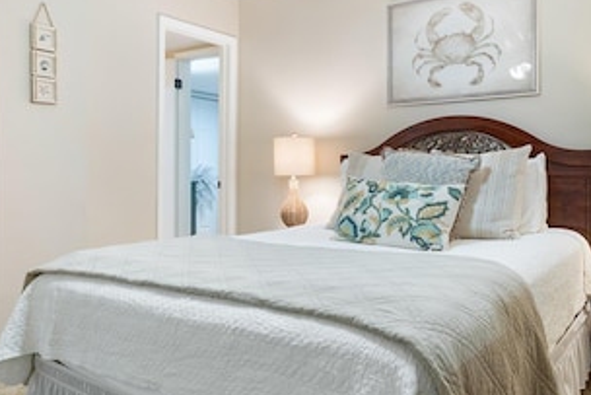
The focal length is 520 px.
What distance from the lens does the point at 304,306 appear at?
1.29 m

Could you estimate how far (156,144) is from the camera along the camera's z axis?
388 centimetres

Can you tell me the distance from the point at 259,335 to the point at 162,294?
409 millimetres

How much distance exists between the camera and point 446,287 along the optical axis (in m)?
1.41

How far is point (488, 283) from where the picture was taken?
1.49 metres

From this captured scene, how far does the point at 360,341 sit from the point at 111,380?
90 centimetres

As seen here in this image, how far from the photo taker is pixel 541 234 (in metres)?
2.55

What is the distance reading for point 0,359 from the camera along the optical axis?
194cm

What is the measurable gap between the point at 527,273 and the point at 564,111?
148 cm

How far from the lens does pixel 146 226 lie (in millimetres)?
3882

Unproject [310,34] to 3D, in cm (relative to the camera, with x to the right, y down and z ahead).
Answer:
(13, -125, 395)

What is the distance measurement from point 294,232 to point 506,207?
113 centimetres

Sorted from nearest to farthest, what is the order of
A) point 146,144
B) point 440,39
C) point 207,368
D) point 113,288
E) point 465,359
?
point 465,359 < point 207,368 < point 113,288 < point 440,39 < point 146,144

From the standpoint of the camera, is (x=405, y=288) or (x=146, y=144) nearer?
(x=405, y=288)

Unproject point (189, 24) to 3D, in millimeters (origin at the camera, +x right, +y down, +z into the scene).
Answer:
(-783, -1331, 4048)

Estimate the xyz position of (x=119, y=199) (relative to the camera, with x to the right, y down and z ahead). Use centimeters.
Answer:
(-116, 0, 371)

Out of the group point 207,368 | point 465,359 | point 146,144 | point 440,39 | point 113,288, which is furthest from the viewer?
point 146,144

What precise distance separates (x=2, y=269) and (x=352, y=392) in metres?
2.51

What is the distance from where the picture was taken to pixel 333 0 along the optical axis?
3804mm

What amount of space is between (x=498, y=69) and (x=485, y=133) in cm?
41

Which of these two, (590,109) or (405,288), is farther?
(590,109)

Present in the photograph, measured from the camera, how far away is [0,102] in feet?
9.74

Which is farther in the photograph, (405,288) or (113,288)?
(113,288)
